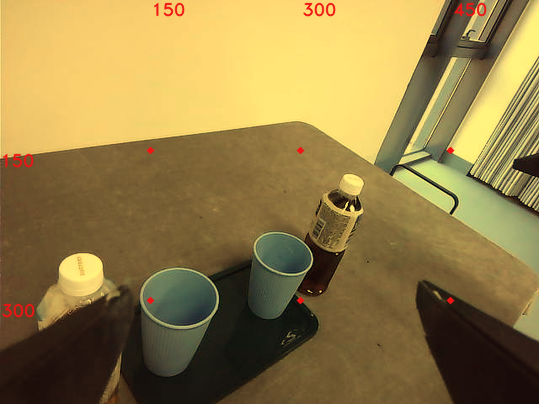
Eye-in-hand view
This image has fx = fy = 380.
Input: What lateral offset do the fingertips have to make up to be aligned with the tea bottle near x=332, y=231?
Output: right 8cm
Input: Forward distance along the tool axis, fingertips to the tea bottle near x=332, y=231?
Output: around 40cm
